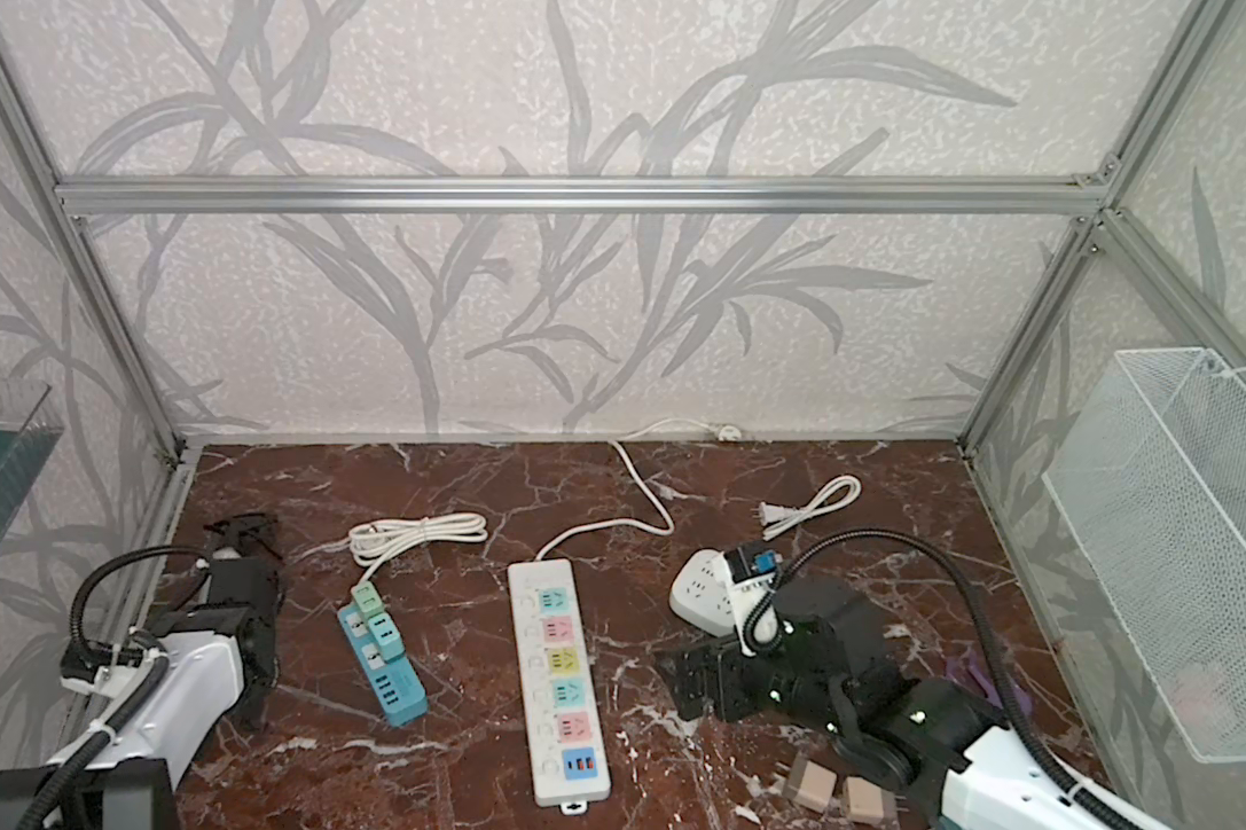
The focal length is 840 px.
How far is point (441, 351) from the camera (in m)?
1.18
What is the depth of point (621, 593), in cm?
108.2
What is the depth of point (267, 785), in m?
0.92
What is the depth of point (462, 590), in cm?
108.6
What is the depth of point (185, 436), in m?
1.27
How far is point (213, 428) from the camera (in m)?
1.28
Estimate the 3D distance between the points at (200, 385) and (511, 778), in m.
0.72
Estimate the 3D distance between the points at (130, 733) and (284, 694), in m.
0.49
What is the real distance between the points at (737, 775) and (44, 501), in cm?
85.6
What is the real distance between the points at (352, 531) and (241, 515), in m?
0.18
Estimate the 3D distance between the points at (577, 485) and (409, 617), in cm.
30.9
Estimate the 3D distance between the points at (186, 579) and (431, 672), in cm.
35.7
